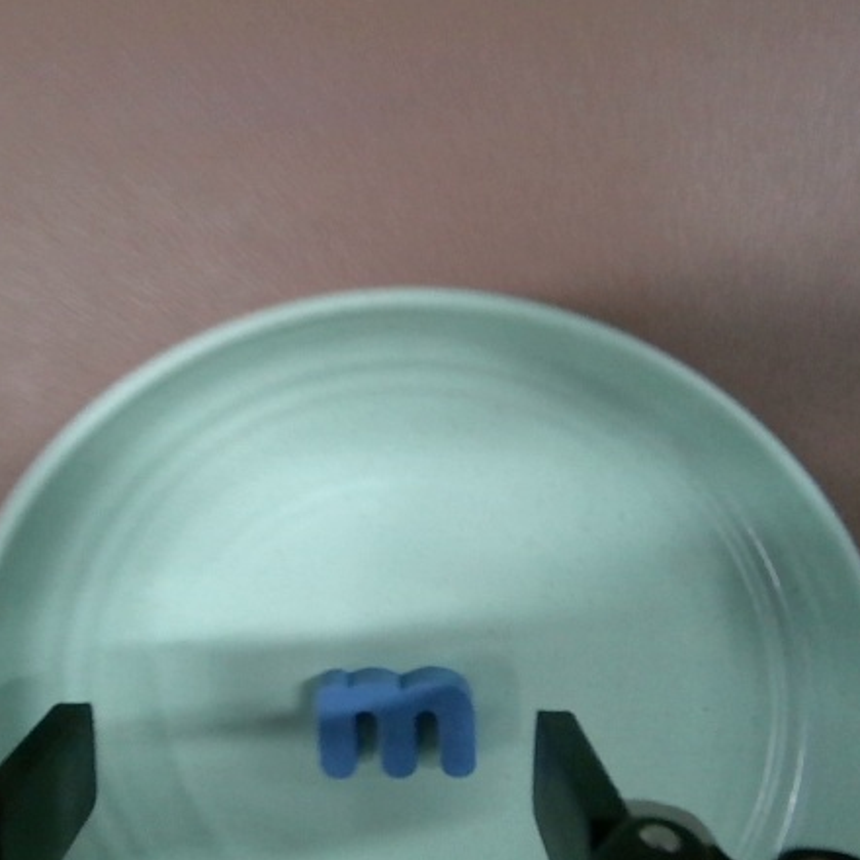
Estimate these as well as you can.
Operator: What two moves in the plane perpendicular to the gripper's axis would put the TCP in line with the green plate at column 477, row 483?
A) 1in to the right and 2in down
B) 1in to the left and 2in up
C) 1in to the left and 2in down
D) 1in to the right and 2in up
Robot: D
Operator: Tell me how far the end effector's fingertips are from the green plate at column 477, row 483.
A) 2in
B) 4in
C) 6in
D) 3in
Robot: D
